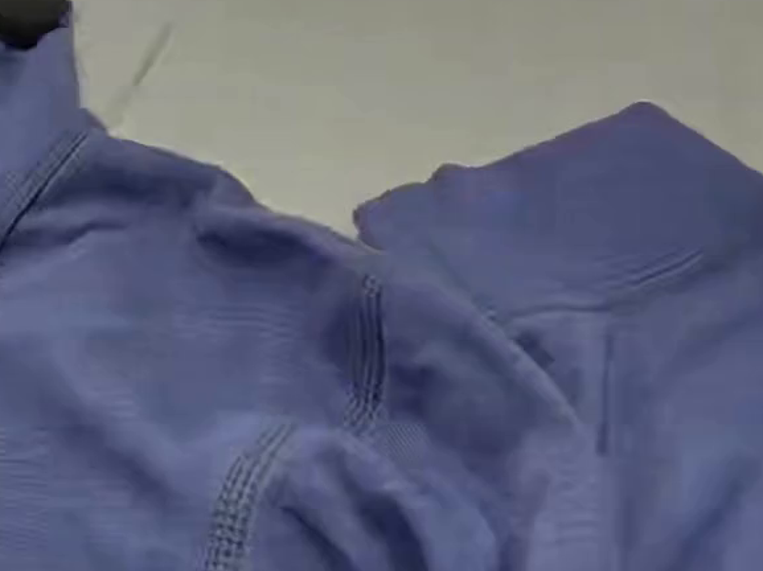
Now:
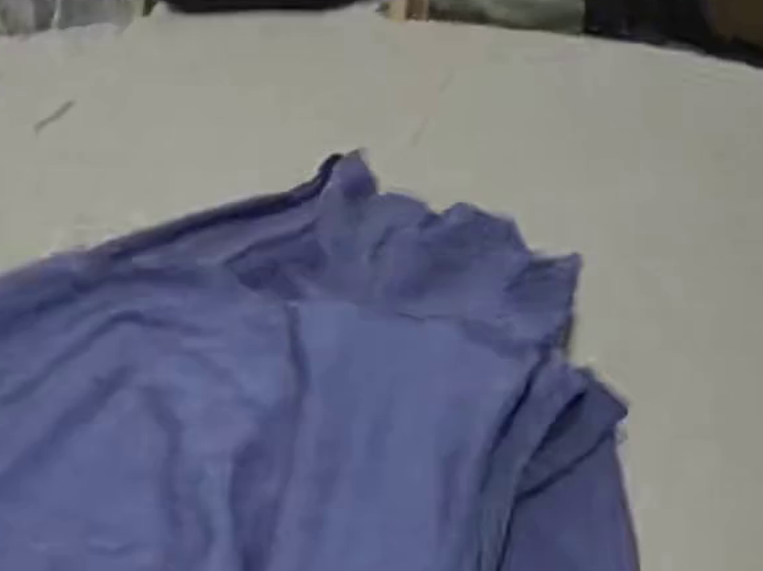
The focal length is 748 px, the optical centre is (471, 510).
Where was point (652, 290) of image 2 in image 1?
out of view
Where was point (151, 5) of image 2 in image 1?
out of view
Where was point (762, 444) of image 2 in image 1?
out of view
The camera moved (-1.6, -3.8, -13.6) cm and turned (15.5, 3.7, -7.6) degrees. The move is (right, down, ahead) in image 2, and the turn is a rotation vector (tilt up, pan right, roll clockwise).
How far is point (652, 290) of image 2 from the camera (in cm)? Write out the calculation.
Same point in image 1: out of view, so can't triangulate
Depth ≈ 45.7 cm
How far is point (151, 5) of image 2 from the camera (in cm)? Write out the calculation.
Same point in image 1: out of view, so can't triangulate
Depth ≈ 114.6 cm
